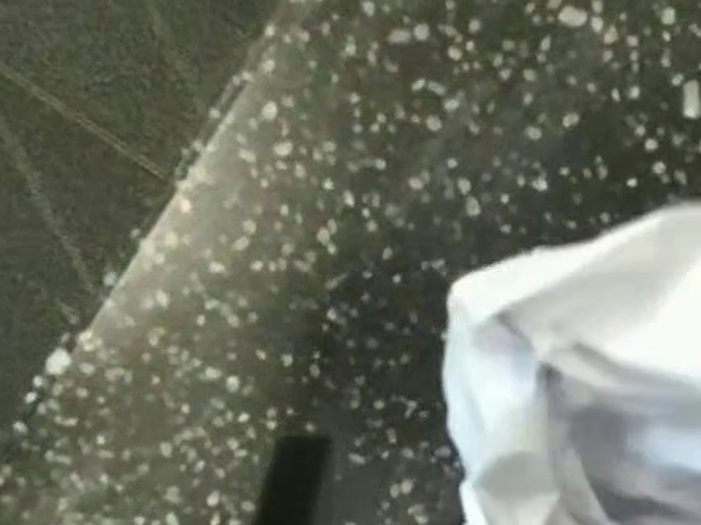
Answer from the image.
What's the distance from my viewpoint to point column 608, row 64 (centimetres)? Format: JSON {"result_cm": 17.4}
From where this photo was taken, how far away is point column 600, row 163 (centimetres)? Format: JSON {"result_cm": 17.8}
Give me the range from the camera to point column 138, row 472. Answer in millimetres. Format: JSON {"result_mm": 195}
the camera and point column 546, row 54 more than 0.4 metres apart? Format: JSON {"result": false}
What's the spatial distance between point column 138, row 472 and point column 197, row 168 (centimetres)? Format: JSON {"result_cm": 5.3}
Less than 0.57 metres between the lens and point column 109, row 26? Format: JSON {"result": false}
